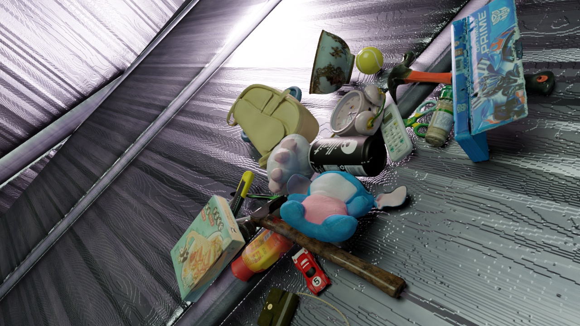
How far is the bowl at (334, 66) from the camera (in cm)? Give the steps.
Edge pixels: (337, 35), (324, 94)
Physical span across the line of sight ≈ 14.9 cm
Span in pixels = √((337 - 324)² + (94 - 35)²) = 60 px
Focal length ≈ 420 px
Distance = focal length · physical span / span in pixels = 420 · 14.9 / 60 = 104.3 cm
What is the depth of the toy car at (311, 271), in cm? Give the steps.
Edge pixels: (297, 252), (322, 289)
Physical span across the line of sight ≈ 8.3 cm
Span in pixels = √((322 - 297)² + (289 - 252)²) = 45 px
Distance = focal length · physical span / span in pixels = 420 · 8.3 / 45 = 77.5 cm
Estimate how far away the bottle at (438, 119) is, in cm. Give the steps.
Edge pixels: (451, 85), (431, 145)
Physical span across the line of sight ≈ 11.5 cm
Span in pixels = √((451 - 431)² + (145 - 85)²) = 63 px
Distance = focal length · physical span / span in pixels = 420 · 11.5 / 63 = 76.7 cm
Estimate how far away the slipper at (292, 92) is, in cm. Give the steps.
Edge pixels: (240, 137), (300, 89)
Physical span across the line of sight ≈ 21.2 cm
Span in pixels = √((300 - 240)² + (137 - 89)²) = 77 px
Distance = focal length · physical span / span in pixels = 420 · 21.2 / 77 = 115.6 cm
